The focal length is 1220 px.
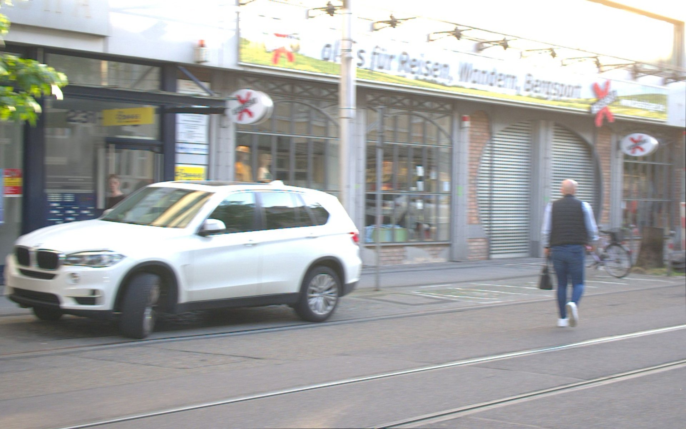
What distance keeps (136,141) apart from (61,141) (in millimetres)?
2133

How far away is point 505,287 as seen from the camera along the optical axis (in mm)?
22878

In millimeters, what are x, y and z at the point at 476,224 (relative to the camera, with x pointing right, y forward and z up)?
(3080, 27802, -327)

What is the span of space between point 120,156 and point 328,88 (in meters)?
4.99

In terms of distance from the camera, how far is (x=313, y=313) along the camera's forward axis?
15.5 m

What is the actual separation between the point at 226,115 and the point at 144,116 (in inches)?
84.3

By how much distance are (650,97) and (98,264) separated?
74.9ft

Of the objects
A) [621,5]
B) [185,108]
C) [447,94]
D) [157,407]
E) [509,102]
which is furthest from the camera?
[621,5]

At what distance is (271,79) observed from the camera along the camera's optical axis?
71.6 feet

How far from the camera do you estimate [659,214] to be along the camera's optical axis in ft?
114

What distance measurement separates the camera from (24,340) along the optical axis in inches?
534

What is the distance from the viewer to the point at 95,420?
28.7 ft

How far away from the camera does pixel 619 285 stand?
24.1 metres

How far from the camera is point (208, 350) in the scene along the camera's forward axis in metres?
13.5

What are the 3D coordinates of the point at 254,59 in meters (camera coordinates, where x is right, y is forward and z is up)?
(-1.52, 21.50, 2.63)

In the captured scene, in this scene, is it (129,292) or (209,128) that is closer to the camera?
(129,292)

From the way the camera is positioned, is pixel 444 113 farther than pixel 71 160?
Yes

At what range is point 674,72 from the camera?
31773 mm

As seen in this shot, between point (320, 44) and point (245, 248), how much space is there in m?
8.93

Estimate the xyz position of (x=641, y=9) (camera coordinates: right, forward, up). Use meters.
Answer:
(8.01, 32.62, 5.31)

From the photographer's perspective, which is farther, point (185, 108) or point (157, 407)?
point (185, 108)

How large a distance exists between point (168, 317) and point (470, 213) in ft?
47.5

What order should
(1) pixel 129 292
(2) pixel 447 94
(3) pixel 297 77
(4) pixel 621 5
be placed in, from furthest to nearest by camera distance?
(4) pixel 621 5, (2) pixel 447 94, (3) pixel 297 77, (1) pixel 129 292
